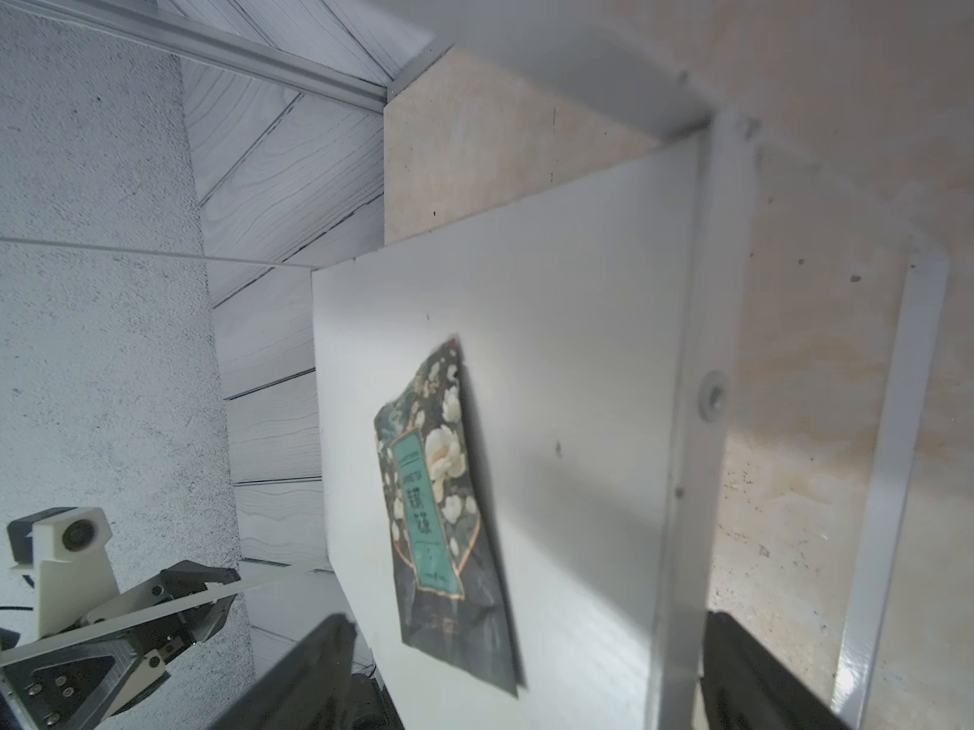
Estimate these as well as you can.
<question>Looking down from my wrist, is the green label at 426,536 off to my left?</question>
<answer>Yes.</answer>
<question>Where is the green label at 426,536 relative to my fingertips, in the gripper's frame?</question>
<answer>Left 3.7cm / down 2.0cm / forward 4.4cm.</answer>
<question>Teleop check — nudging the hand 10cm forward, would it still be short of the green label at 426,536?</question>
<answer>No.</answer>
